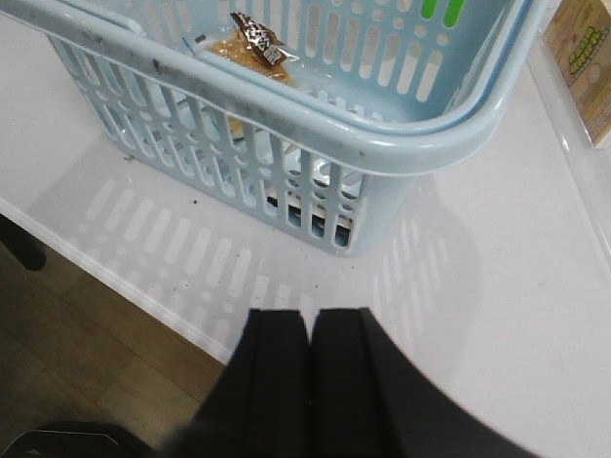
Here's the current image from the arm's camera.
Say the depth of point <494, 19>. (Unit: millimeters) A rough figure will do. Leave out the unit.
331
depth of point <295, 178>
(Unit: millimeters) A rough figure will do. Leave out the unit.
301
Are the camera and point <284, 69> separated by more than 700 mm? Return a boolean.
false
how far is it point <494, 19> to point <245, 316>
(Unit: millimeters) A rough figure will do. Leave out the unit.
275
How far away does point <568, 36> sit from the point where this was shot? (Unit: millimeters) A rough figure will do. Leave out the unit.
473
How far away does point <364, 437> sit from the point where this was shot? (Unit: millimeters) A rough figure will do. Leave out the unit.
75
Need depth of point <245, 316> from the camera. (Unit: millimeters) A rough figure will do. Leave out the unit.
362
